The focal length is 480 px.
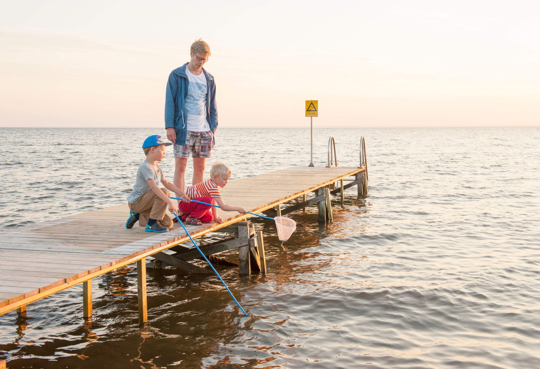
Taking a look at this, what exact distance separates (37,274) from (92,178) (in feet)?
60.3

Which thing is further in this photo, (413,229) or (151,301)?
(413,229)

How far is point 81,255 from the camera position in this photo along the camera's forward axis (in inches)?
186

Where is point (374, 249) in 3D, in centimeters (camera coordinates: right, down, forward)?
(188, 116, 873)

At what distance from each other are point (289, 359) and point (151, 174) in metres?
2.45

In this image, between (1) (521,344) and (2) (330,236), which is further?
(2) (330,236)

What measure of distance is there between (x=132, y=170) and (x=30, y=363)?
70.7 ft

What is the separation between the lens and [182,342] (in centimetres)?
483

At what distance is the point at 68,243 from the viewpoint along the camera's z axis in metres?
5.23

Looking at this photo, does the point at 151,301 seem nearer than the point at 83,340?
No

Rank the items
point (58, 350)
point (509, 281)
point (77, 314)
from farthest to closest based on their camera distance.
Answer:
point (509, 281) → point (77, 314) → point (58, 350)

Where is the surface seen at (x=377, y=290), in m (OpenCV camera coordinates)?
(1.42, 1.40, 6.41)

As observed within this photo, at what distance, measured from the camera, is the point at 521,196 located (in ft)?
50.6

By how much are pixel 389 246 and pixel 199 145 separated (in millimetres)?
4365

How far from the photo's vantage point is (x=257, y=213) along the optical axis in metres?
7.71

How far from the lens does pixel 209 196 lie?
591cm

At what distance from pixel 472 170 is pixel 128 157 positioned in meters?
23.9

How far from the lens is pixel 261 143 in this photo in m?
63.1

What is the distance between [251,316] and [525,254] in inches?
208

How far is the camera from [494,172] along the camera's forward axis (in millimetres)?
23531

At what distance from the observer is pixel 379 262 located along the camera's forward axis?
781cm

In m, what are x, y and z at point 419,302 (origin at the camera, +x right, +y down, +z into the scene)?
(1.85, 1.46, 5.99)

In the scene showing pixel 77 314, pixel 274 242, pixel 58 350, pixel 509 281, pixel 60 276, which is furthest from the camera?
pixel 274 242
